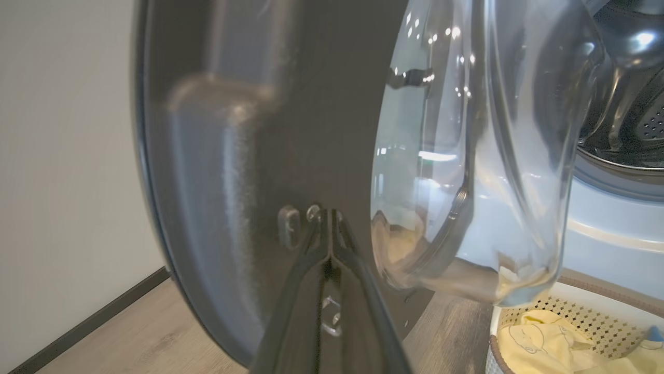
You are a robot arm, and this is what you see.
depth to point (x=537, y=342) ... 42.1 cm
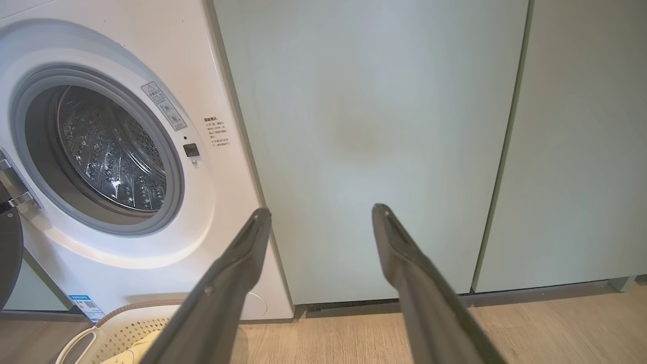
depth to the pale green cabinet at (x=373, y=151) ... 41.1 cm
